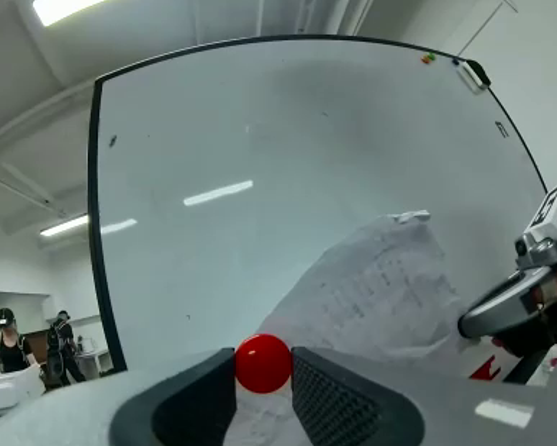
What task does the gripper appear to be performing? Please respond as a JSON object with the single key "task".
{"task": "grasping a shiny red round object"}
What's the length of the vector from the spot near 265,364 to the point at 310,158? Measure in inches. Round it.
Straight line: 12 inches.
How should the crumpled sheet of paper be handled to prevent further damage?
Gently, without pulling or creasing it
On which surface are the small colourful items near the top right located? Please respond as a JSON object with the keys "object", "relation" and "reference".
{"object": "small colourful items", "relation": "on", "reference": "whiteboard"}
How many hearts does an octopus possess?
An octopus possesses three hearts.
